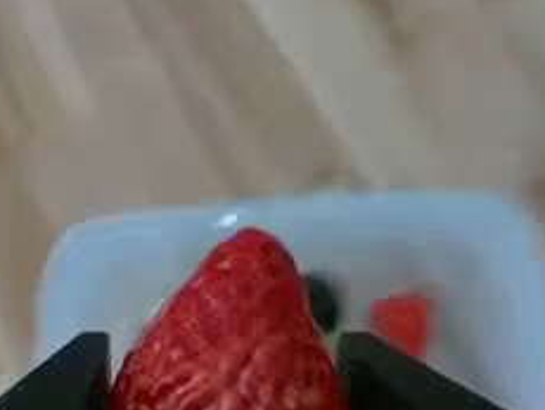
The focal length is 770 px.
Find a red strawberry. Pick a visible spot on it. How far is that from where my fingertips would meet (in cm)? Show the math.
Where the fingertips would meet: pixel (238, 374), depth ~ 11.0 cm
Red strawberry: pixel (226, 399), depth ~ 9.0 cm
Forward = object depth - fingertip depth = 9.0 - 11.0 = -2.0 cm
Right of the fingertips ~ -0.3 cm
Down from the fingertips ~ 0.0 cm
Total distance = sqrt(forward**2 + right**2 + down**2) = sqrt((-2.0)**2 + (-0.3)**2 + 0.0**2) = 2.0 cm
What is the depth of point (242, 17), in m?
0.366
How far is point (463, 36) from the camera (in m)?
0.347
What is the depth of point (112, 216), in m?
0.341
